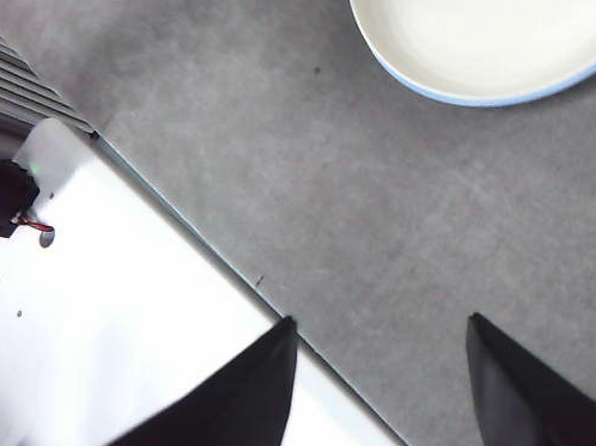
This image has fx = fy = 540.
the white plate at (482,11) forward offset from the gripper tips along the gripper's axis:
264 millimeters.
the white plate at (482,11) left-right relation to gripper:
Right.
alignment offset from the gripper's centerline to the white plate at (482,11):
66 millimeters right, 62 millimeters up.
